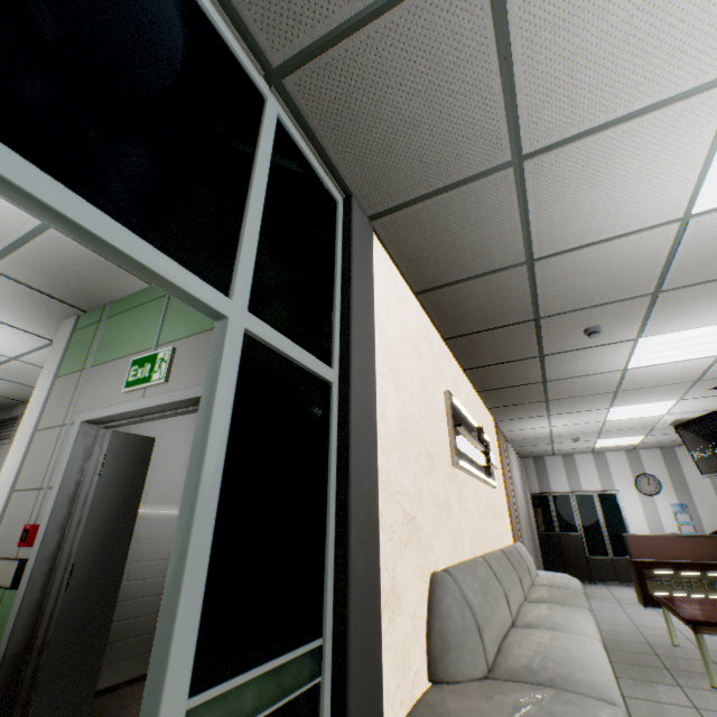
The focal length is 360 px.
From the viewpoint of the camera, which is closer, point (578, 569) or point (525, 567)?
point (525, 567)

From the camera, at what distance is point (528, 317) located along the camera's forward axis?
12.1ft

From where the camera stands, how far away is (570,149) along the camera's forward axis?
2.04m

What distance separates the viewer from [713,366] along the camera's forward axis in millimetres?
4840

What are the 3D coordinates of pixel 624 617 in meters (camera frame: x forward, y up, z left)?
(5.79, -4.19, -4.30)

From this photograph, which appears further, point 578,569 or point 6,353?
point 578,569

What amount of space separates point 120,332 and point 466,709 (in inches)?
137

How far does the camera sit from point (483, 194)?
91.4 inches

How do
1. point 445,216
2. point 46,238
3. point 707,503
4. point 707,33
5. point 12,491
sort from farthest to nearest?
point 707,503 → point 12,491 → point 46,238 → point 445,216 → point 707,33

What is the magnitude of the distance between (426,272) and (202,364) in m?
1.91

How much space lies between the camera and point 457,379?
179 inches

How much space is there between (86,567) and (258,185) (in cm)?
302

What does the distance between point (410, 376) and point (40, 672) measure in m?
3.15

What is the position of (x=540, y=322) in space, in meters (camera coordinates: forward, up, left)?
(3.77, 0.38, -1.92)

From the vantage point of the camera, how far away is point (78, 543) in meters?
2.65

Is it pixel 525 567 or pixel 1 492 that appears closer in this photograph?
pixel 1 492

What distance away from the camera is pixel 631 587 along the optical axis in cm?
863

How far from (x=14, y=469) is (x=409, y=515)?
332 centimetres

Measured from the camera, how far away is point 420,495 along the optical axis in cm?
245

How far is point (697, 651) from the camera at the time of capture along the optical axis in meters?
4.24

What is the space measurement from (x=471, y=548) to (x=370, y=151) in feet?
11.4

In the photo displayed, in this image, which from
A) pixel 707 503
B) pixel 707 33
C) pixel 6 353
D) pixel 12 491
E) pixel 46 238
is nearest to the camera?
pixel 707 33

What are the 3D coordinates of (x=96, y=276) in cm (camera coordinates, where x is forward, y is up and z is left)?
(308, 71, 224)
